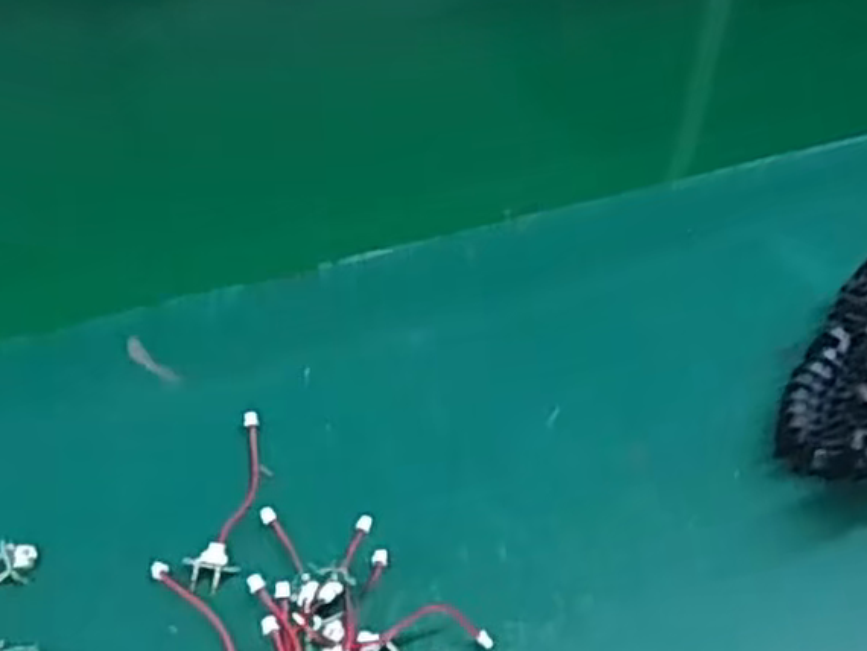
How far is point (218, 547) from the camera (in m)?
0.332
